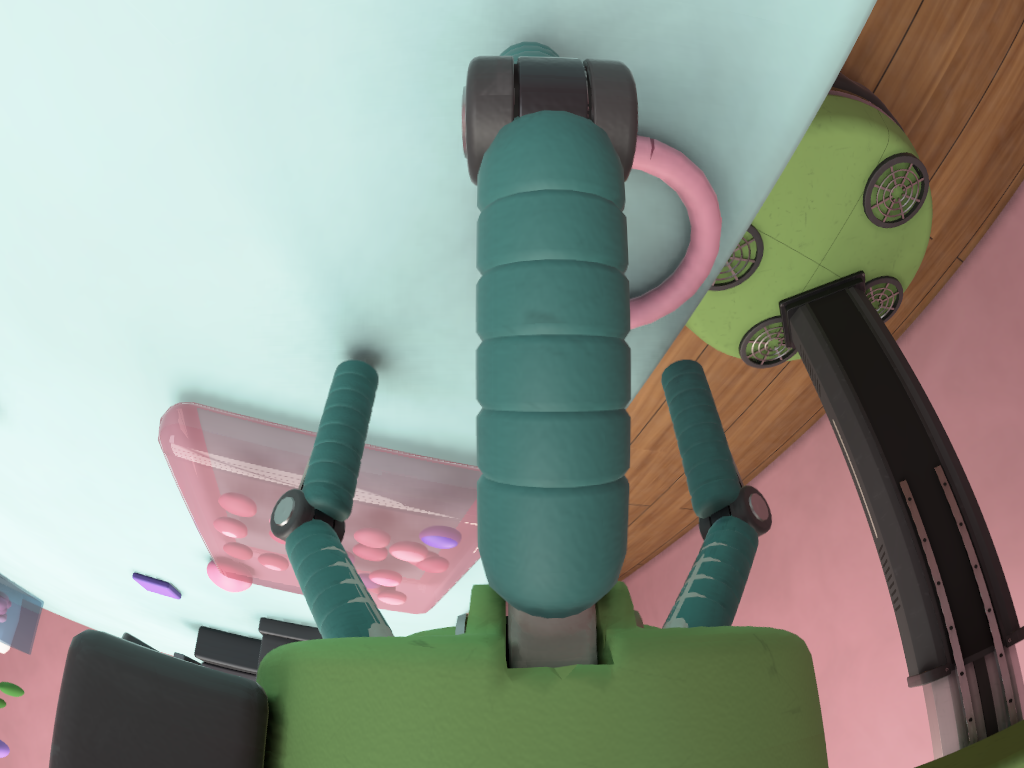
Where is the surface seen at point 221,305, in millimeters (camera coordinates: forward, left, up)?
(134, 88, 24)

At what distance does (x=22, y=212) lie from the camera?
3.86 inches

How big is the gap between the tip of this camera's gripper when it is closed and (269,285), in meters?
0.07

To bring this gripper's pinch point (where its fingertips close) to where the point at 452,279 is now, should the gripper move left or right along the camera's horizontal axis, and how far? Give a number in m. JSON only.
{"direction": "left", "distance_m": 0.019}

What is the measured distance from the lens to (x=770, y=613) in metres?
1.47

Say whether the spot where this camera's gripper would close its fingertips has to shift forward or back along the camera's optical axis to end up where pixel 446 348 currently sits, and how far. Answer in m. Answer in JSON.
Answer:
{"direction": "forward", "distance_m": 0.022}

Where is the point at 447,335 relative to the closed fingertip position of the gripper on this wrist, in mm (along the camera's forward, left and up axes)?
(17, 22, -9)

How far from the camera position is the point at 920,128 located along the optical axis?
2.284 ft

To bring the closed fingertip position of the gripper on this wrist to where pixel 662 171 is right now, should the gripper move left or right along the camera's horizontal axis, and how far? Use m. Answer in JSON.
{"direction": "right", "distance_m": 0.029}

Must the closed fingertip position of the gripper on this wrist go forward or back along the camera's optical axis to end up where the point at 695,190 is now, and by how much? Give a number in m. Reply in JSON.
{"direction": "back", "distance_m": 0.028}

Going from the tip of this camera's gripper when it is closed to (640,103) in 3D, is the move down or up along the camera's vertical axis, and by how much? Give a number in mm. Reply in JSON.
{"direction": "up", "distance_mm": 37}

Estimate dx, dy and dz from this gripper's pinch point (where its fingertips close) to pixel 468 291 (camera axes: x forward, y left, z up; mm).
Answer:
(5, 15, 2)

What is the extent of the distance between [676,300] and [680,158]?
4.0 cm

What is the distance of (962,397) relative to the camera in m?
0.92

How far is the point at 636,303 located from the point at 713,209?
0.04 metres

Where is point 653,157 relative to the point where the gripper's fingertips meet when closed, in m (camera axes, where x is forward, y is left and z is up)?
(-0.033, -0.027, 0.025)

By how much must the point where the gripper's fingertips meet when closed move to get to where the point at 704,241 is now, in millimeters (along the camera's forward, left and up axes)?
(-17, -44, 11)

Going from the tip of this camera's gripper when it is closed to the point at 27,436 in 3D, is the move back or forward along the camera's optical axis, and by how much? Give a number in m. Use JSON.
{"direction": "forward", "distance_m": 0.068}

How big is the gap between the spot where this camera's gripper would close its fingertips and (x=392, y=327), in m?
0.04
